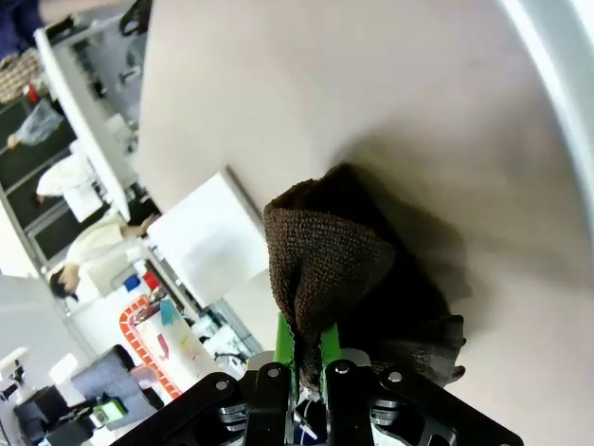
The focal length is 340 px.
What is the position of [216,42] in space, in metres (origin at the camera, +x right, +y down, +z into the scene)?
(-0.058, -0.132, 0.223)

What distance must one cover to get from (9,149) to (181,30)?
6542mm

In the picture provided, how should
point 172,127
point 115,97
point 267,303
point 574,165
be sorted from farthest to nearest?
1. point 115,97
2. point 267,303
3. point 172,127
4. point 574,165

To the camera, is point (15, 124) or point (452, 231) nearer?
point (452, 231)

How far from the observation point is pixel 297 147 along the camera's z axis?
0.228 m

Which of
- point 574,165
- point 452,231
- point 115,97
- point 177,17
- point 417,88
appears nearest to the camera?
point 574,165

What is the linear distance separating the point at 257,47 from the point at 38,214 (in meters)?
6.306

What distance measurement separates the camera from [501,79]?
0.340 feet

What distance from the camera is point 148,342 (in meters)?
0.279

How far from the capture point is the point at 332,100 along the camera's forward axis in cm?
17.8

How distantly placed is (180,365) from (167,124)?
280 mm

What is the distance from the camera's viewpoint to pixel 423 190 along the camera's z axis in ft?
0.546

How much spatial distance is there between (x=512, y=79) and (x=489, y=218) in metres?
0.067

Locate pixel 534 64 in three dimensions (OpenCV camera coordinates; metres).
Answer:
(0.082, -0.055, 0.090)

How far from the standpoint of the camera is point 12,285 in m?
3.436

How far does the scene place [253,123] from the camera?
25.1cm

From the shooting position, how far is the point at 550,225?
117mm

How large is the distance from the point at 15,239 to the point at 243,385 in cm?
630.6

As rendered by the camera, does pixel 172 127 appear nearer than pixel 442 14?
No

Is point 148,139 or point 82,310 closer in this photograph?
point 148,139

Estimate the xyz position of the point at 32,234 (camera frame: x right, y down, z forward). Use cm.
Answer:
(-449.8, 17.6, 465.0)

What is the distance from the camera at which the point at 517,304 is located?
153 mm

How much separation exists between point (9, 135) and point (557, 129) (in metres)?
6.888
